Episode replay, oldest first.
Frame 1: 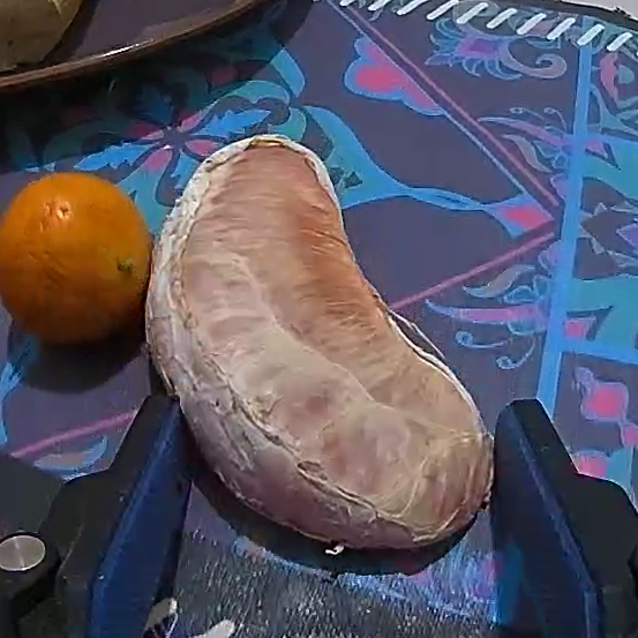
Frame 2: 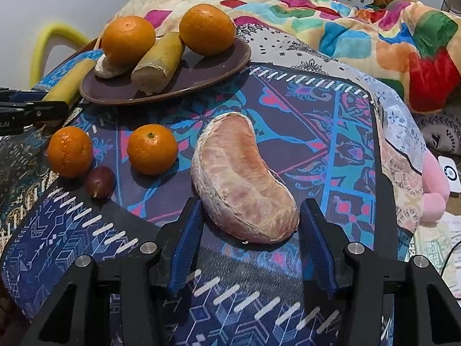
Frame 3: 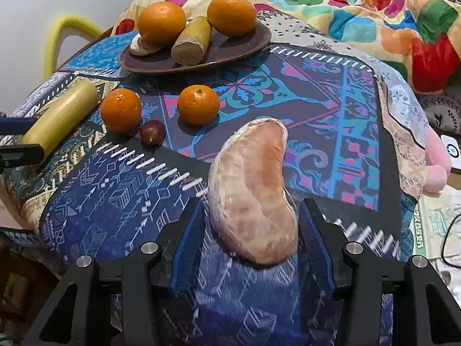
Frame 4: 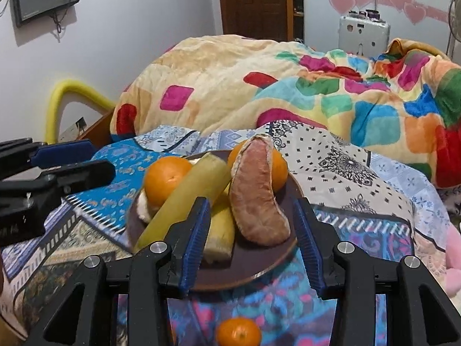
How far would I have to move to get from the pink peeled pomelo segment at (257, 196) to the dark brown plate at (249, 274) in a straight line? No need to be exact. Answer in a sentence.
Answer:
I get 7 centimetres.
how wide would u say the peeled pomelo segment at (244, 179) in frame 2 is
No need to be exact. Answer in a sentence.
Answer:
I'd put it at 4 centimetres.
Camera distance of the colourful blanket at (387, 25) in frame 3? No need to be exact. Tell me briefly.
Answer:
46 centimetres, roughly.
